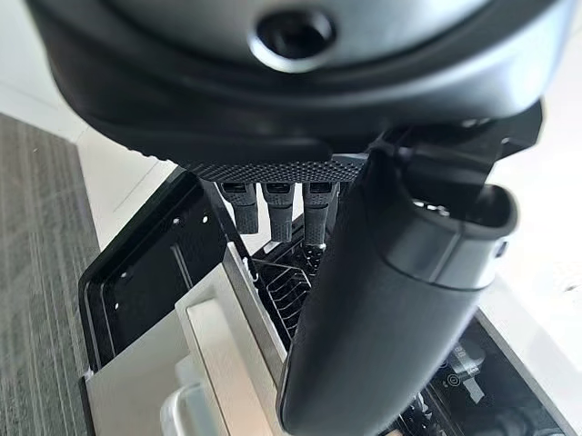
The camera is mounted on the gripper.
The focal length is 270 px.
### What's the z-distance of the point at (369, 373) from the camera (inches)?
2.7 in

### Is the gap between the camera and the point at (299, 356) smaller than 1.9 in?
No

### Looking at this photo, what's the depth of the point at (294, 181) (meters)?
0.101 m

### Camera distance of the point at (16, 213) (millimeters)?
667 mm

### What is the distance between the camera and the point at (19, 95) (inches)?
30.6 in

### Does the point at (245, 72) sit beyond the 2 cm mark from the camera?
Yes

